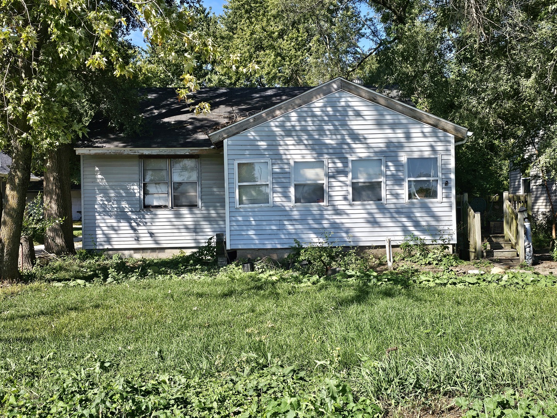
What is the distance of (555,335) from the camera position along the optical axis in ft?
16.9

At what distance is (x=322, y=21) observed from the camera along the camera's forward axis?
2300cm

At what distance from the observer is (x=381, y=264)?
1132 centimetres

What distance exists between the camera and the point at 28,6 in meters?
8.80

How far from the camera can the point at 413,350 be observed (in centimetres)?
471

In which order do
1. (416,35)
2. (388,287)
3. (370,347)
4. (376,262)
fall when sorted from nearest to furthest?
(370,347) → (388,287) → (376,262) → (416,35)

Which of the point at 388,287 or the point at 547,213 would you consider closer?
the point at 388,287

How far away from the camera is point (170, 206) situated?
13430 millimetres

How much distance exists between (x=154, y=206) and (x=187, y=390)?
10035mm

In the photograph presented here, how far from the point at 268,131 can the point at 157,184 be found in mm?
3933

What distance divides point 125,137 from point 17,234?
475 centimetres

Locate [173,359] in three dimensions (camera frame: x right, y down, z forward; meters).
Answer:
(-1.09, 1.56, 4.80)

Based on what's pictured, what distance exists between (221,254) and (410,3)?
14734 mm

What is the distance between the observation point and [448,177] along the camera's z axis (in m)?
11.7

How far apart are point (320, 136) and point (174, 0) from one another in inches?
184

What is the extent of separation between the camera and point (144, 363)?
185 inches

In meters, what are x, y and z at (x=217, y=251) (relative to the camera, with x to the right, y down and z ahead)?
(-1.48, 1.02, 11.14)

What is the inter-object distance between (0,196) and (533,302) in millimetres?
10144

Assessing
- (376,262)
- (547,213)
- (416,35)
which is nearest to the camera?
(376,262)

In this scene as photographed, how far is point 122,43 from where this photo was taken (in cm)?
1433

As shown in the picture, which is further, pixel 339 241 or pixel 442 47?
pixel 442 47

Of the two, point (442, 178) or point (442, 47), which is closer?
point (442, 178)

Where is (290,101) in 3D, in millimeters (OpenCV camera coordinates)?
(306, -2690, 11625)
